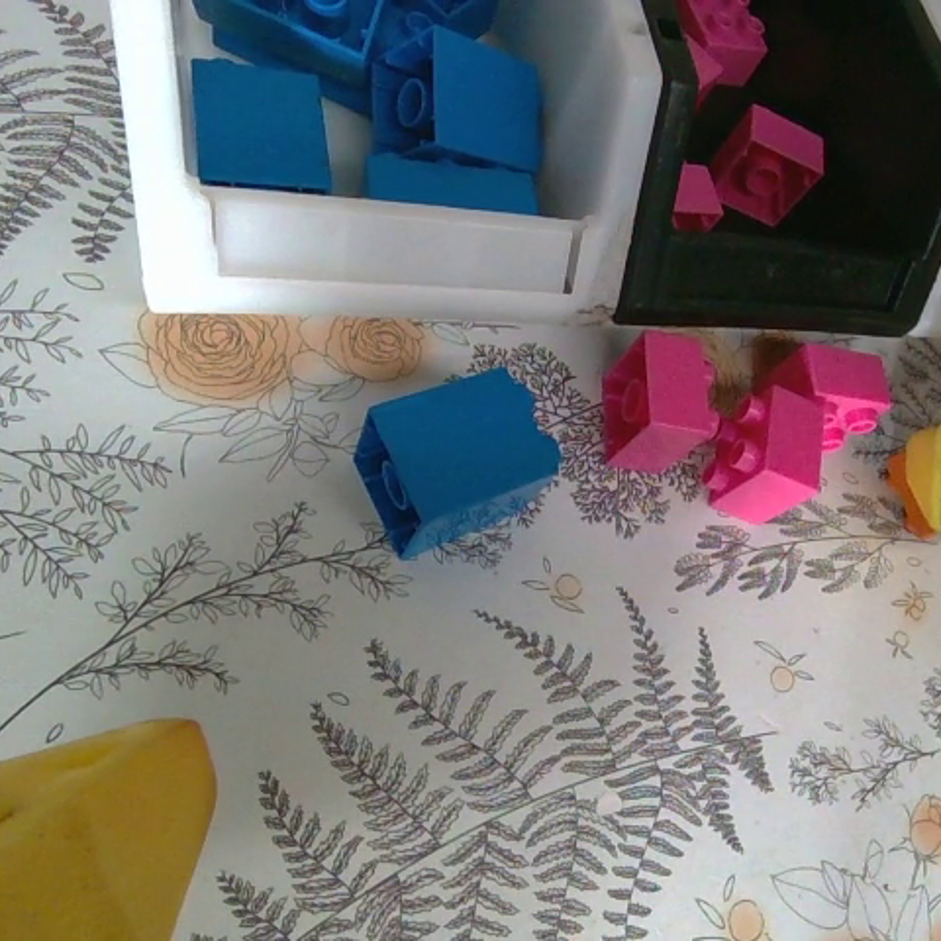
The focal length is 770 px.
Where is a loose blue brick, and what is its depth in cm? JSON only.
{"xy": [457, 459], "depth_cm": 18.5}
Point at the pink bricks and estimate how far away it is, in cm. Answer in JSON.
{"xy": [777, 455], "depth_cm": 22.3}
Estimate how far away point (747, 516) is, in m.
0.246
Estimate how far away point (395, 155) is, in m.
0.208
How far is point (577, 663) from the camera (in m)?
0.210
